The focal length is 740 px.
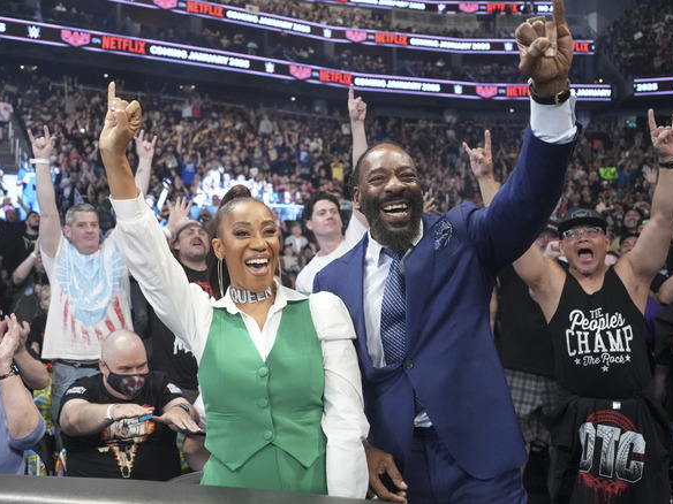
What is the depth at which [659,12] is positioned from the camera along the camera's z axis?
25350mm

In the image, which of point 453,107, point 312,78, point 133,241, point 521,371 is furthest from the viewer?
point 453,107

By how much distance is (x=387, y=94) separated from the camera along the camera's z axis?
79.4 ft

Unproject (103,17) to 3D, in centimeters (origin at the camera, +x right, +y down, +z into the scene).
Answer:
(-624, -627, 1950)

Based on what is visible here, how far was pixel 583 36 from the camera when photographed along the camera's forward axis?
25597mm

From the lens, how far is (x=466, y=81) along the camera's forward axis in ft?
79.6

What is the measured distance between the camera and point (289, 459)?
181 centimetres

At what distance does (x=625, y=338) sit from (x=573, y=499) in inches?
29.7

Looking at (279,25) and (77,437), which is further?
(279,25)

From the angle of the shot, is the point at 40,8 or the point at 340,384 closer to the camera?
the point at 340,384

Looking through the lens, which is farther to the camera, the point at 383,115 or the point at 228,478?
the point at 383,115

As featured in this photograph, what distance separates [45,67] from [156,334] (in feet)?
54.1

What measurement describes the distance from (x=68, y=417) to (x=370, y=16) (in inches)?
969

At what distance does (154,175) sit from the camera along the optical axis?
14.1 m

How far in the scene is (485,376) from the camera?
2.01m

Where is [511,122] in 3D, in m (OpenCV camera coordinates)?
(5.99, -4.45, 25.42)

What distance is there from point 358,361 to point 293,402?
0.96ft

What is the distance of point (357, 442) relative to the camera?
1.79 meters

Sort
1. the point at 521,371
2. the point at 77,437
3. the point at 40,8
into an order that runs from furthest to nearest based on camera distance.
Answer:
the point at 40,8
the point at 521,371
the point at 77,437

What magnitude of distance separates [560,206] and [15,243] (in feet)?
40.9

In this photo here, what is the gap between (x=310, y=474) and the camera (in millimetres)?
1811

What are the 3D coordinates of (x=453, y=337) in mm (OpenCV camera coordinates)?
(318, 233, 2009)

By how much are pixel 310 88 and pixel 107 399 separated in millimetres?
19674
